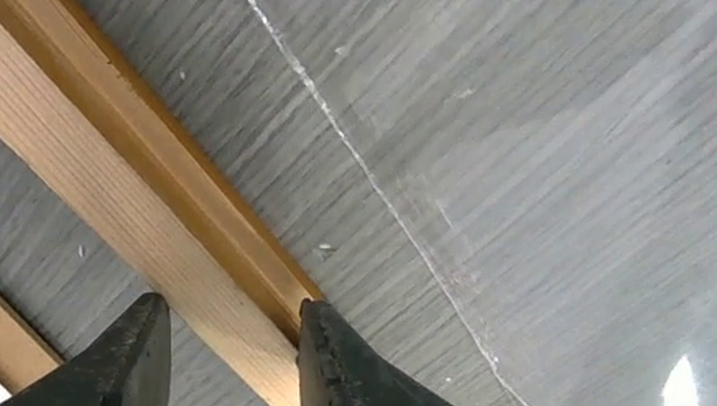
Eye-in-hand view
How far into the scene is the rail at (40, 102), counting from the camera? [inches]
4.5 in.
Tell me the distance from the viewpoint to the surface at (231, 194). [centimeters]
14.3 cm.
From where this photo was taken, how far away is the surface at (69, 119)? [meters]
0.116 m.
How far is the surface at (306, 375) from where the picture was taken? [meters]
0.125 m.
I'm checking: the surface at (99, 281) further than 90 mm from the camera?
Yes.
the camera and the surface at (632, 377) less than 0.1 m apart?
No.
